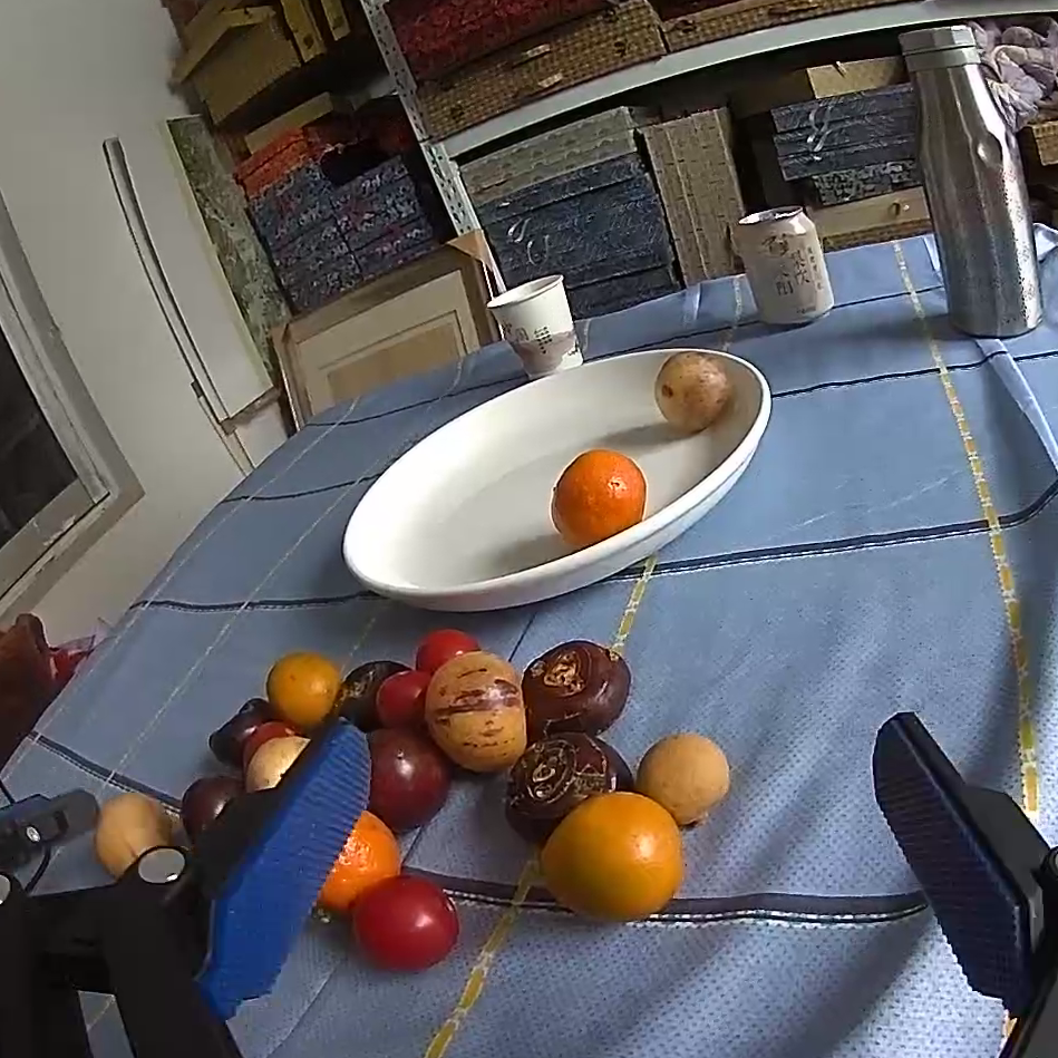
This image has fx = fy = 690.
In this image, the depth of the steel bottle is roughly 35.1 centimetres.
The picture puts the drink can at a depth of 49.4 centimetres.
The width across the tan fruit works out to 4.4 centimetres.
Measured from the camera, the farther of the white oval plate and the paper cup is the paper cup.
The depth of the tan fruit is 37.8 centimetres.
